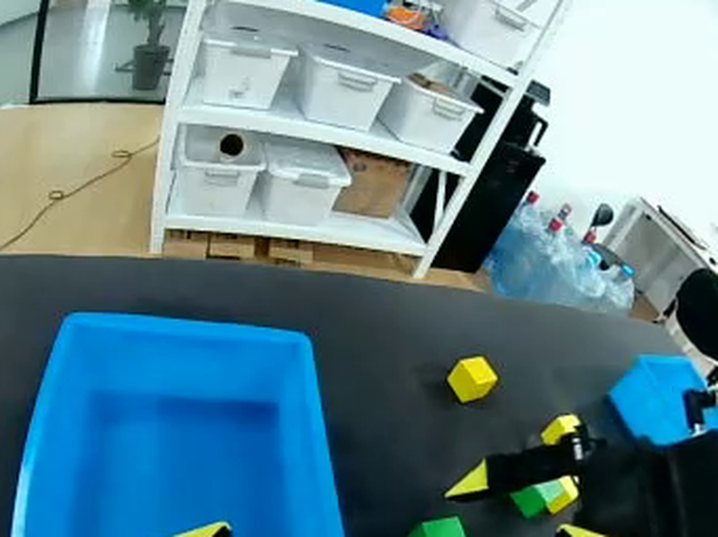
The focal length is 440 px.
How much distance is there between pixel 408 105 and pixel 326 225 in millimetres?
550

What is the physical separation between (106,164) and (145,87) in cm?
100.7

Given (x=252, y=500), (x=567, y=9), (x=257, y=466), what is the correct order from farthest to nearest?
(x=567, y=9) → (x=257, y=466) → (x=252, y=500)

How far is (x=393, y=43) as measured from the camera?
5.535 feet

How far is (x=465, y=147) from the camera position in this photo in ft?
5.649

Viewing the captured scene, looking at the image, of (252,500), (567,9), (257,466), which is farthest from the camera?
(567,9)

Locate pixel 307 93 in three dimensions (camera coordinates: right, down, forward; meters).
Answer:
(-0.173, -0.588, 1.383)

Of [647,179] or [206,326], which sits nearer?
[206,326]

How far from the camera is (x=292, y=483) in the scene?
257 millimetres

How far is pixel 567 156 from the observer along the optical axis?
2.287 metres

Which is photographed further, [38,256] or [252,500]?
[38,256]

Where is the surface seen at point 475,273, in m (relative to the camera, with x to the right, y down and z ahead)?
(0.565, 0.015, 2.118)

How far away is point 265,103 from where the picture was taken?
53.39 inches

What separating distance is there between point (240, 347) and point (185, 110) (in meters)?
1.192

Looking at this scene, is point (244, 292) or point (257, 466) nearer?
point (257, 466)

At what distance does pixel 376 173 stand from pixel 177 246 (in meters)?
0.796

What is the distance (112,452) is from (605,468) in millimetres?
292

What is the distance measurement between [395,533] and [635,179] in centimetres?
289.5

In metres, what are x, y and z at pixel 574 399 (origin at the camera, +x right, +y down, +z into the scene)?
(0.256, 0.147, 0.463)

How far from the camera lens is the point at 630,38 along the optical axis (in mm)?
1887

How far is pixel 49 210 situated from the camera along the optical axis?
1488 mm

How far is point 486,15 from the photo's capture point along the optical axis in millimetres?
1269

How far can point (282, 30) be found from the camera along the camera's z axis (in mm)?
1550
